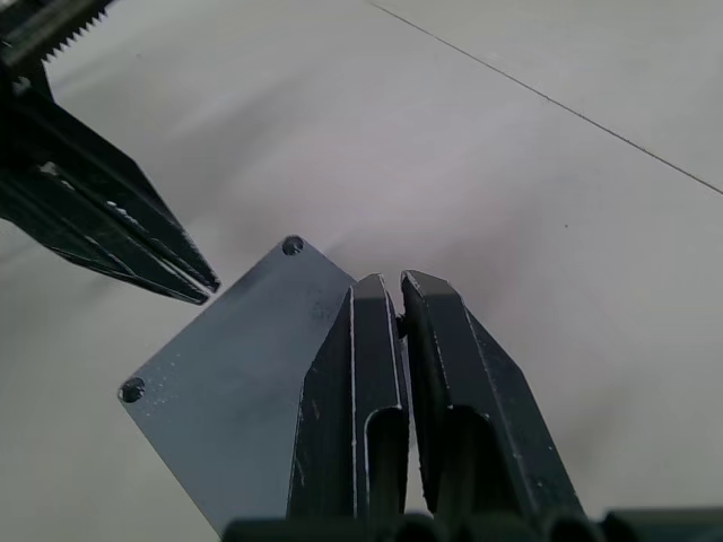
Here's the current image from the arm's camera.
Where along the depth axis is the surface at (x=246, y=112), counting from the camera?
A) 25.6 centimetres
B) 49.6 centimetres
A
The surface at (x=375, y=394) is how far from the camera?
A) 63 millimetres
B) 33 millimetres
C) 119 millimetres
A
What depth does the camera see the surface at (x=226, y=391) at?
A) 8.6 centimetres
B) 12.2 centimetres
B
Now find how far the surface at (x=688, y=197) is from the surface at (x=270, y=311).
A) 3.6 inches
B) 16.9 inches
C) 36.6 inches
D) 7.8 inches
D
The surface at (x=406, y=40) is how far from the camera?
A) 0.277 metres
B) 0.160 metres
A
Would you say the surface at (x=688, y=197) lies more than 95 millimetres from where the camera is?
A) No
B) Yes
B
